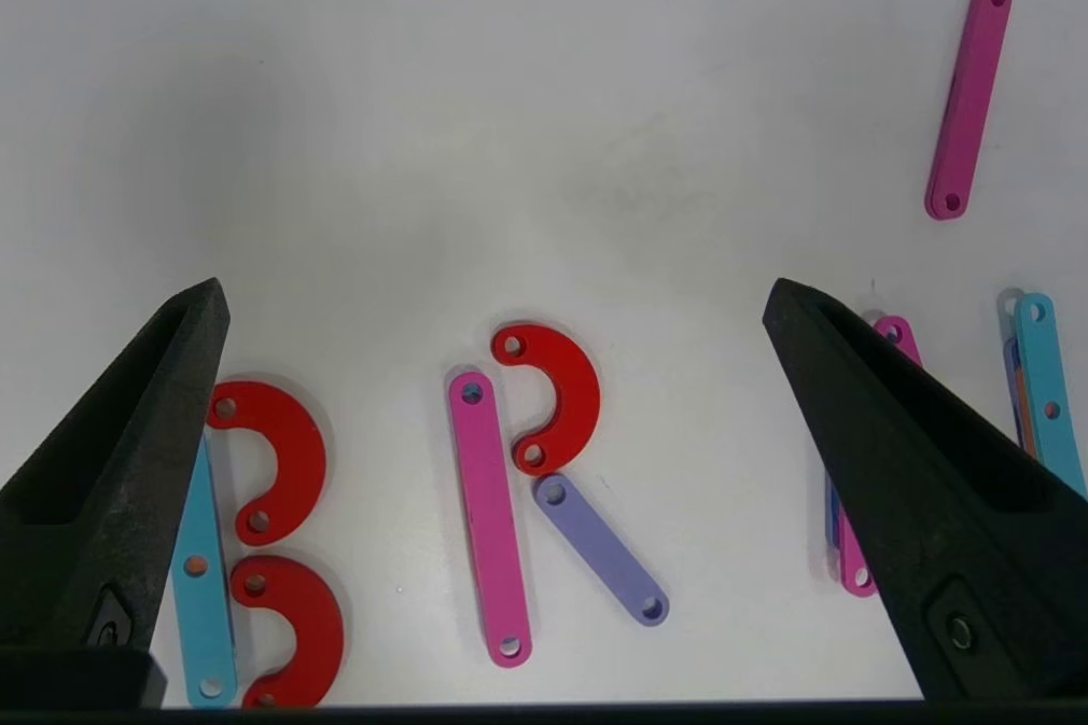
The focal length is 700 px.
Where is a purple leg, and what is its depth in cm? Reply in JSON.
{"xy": [602, 548], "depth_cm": 31.8}
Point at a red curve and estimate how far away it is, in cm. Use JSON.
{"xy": [567, 396], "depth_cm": 31.7}
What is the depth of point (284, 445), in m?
0.30
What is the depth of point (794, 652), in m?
0.33
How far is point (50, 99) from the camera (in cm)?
29.9
